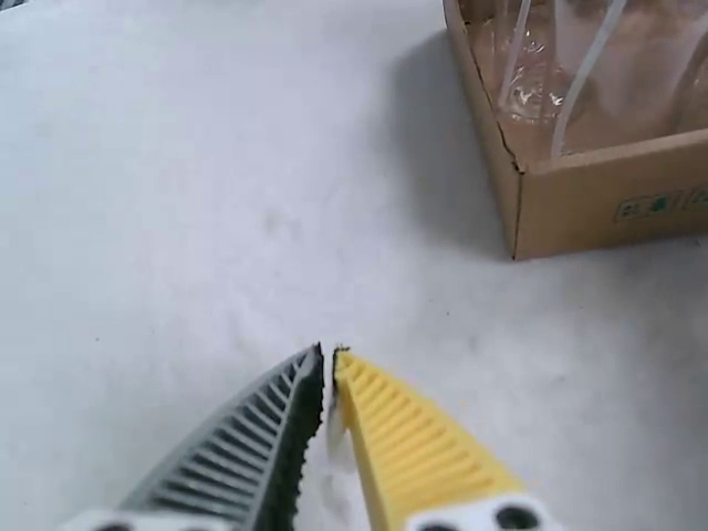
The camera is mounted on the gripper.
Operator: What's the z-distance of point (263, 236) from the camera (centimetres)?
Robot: ~22.3cm.
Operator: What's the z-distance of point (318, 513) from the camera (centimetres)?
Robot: ~16.1cm.
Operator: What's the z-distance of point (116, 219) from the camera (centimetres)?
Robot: ~25.1cm.
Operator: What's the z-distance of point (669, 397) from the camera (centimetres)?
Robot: ~15.3cm.
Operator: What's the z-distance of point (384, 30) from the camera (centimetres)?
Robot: ~27.1cm.
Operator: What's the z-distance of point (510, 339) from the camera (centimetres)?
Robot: ~17.4cm.
